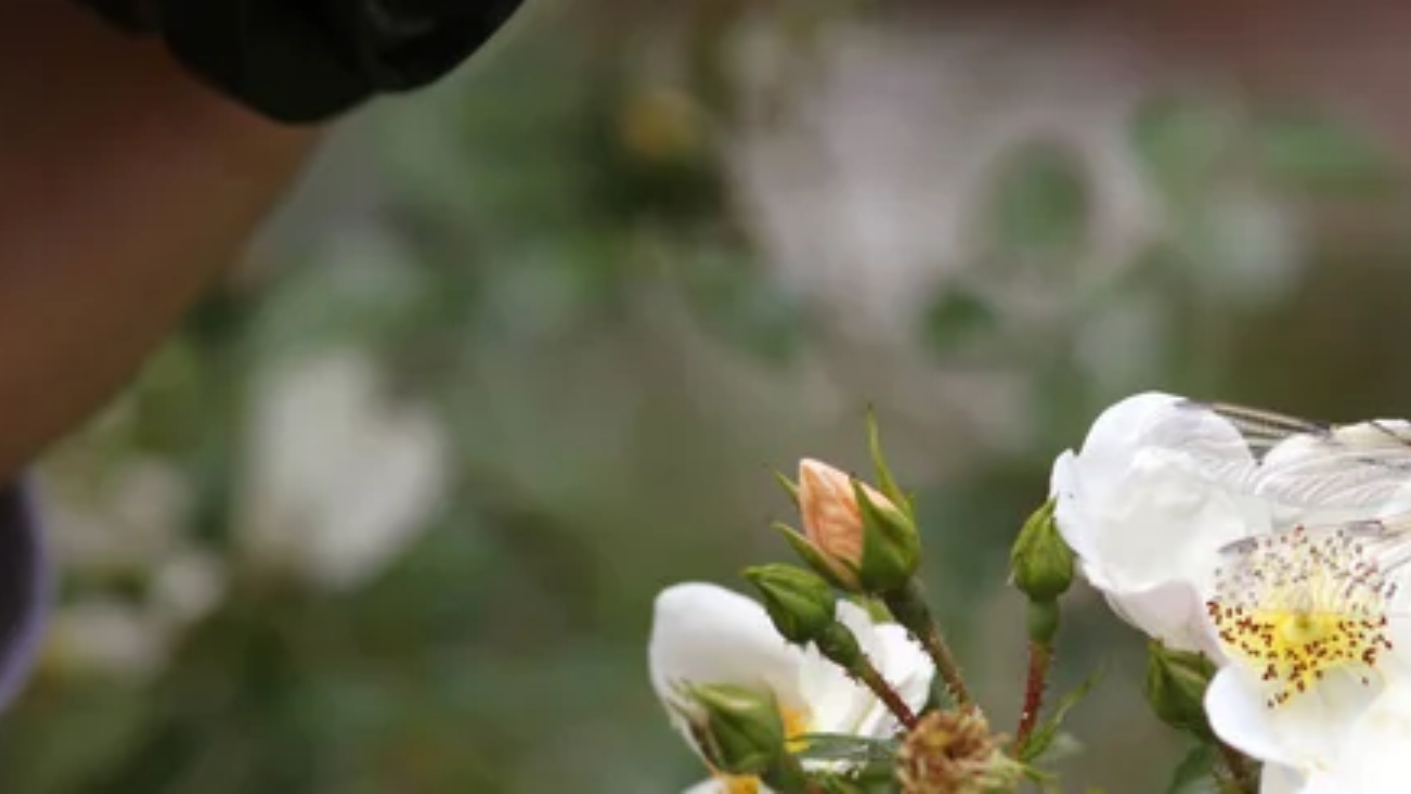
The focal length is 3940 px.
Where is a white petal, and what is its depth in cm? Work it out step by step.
Location: (1155, 509)
Edges: (1149, 632), (1162, 395)
Span in pixels = sqrt((1162 - 1149)^2 + (632 - 395)^2) = 237 px
Actual span ≈ 2.7 cm
Distance = focal length * actual span / span in pixels = 3940 * 2.7 / 237 = 44.9 cm
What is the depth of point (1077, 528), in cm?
44.9
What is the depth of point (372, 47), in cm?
62.5
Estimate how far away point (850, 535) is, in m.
0.46
